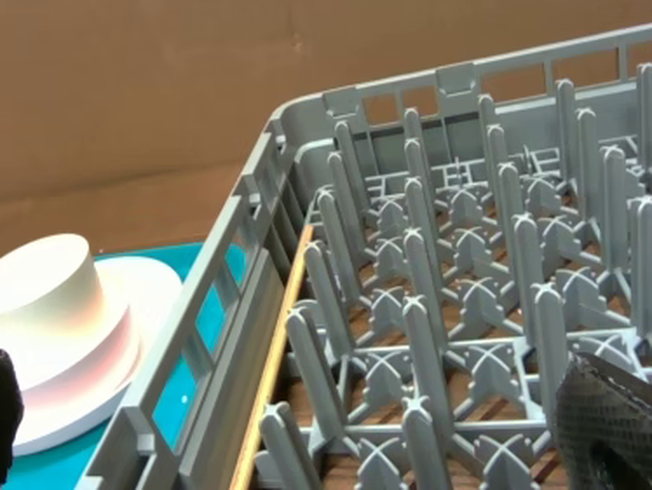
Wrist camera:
> How far does the dish rack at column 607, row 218 sit to either side of the jaws (centimetres)? Answer in JSON. Count right as positive.
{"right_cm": 18.2}
> Depth to the dish rack, please. Answer in centimetres. Answer in JSON.
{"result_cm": 32.2}
